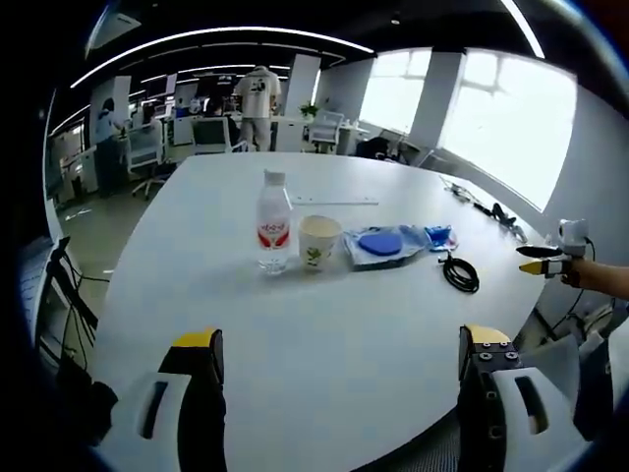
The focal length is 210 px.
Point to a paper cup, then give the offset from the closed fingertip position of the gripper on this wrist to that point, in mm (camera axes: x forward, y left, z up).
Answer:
(318, 241), offset (209, 23, 52)

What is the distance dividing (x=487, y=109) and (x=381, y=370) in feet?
9.645

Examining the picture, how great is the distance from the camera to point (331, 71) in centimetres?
466.3

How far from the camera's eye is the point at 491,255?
56.6 centimetres

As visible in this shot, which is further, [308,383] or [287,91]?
[287,91]

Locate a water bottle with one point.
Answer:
(273, 222)

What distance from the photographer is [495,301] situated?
1.257 feet

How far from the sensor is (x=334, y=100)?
4.718m

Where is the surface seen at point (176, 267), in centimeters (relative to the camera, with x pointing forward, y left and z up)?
(29.5, 28.8, -4.6)

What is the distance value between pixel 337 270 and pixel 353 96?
5053 millimetres

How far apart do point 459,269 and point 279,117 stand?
10.724 feet

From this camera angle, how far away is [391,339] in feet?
0.919

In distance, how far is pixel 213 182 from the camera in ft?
1.917

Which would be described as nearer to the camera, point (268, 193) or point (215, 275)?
point (268, 193)

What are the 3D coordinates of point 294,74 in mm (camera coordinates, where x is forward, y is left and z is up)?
(4039, 1063, 4386)

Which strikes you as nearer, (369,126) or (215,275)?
(215,275)

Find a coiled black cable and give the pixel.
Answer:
(460, 272)

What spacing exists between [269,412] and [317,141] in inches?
133.58

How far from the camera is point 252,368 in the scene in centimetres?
20.8

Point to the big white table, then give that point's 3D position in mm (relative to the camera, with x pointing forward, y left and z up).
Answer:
(324, 315), at (298, 15, -109)

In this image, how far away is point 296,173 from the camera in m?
0.754
